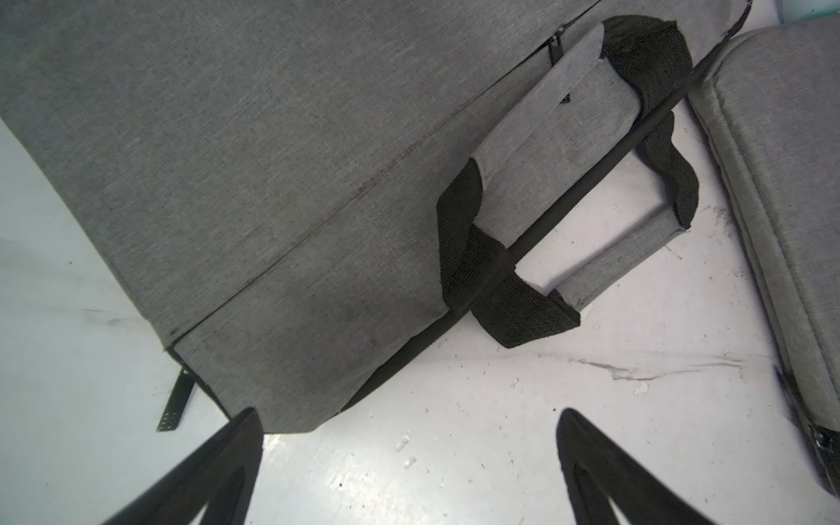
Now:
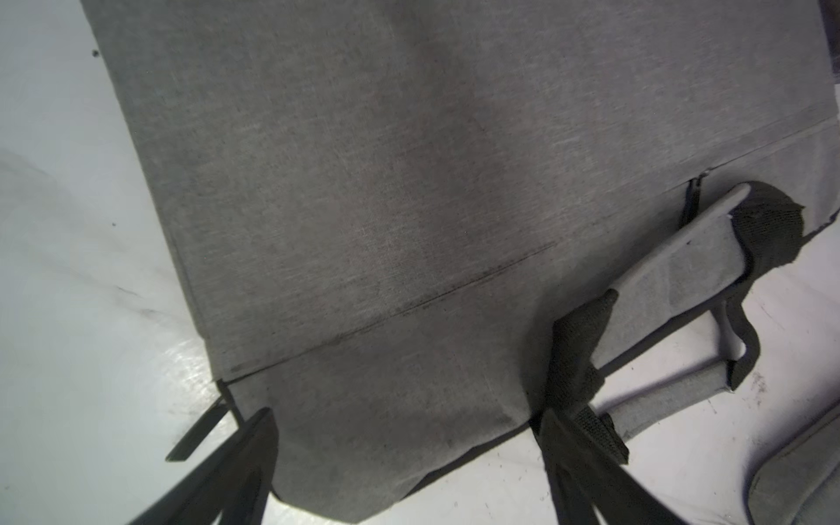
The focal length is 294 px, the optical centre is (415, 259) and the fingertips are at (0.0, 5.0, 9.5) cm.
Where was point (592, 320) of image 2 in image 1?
[460, 193]
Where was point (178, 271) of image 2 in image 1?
[114, 274]
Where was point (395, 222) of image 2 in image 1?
[269, 174]
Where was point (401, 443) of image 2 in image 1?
[327, 352]
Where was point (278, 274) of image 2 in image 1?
[189, 249]
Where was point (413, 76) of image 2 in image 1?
[246, 53]
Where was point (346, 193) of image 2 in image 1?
[224, 166]
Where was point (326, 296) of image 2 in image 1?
[231, 254]
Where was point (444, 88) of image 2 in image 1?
[275, 51]
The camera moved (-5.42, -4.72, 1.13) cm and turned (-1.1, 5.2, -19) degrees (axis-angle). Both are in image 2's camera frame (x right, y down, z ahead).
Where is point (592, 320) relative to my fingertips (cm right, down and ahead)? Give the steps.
In image 1: (460, 193)
Lens distortion: small
With the camera's turn undone = (460, 193) rotated by (1.1, -5.2, 19) degrees = (453, 202)
Disparity in x = 453 - 592 = -139 px
Pixels from centre = 453 - 415 = 38 px
Depth = (focal length * move right - pixels from centre * move ahead) / disparity = (294 * (-5.42) - 38 * 1.13) / (-139) = (-1593.48 - 42.94) / (-139) = -1636.42 / (-139) = 11.8 cm
Right of the camera = (x - centre x) * depth / focal length = (592 - 415) * 11.8 / 294 = 7.1 cm
Down from the camera = (y - centre y) * depth / focal length = (320 - 259) * 11.8 / 294 = 2.4 cm
From the fingertips = (right, down, depth) - fingertips = (7.1, 2.4, 11.8) - (0.0, 5.0, 9.5) = (7.1, -2.6, 2.3) cm
Between the fingers? no
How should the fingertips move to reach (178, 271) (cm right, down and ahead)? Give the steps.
In image 1: (114, 274)
Lens distortion: small
With the camera's turn undone = (114, 274) rotated by (1.1, -5.2, 19) degrees = (67, 155)
Disparity in y = 155 - 271 = -116 px
Pixels from centre = 155 - 259 = -104 px
Depth = (focal length * move down - pixels from centre * move ahead) / disparity = (294 * (-4.72) - (-104) * 1.13) / (-116) = (-1387.68 - (-117.52)) / (-116) = -1270.16 / (-116) = 10.9 cm
Right of the camera = (x - centre x) * depth / focal length = (178 - 415) * 10.9 / 294 = -8.8 cm
Down from the camera = (y - centre y) * depth / focal length = (271 - 259) * 10.9 / 294 = 0.4 cm
From the fingertips = (right, down, depth) - fingertips = (-8.8, 0.4, 10.9) - (0.0, 5.0, 9.5) = (-8.8, -4.6, 1.4) cm
Between the fingers? no
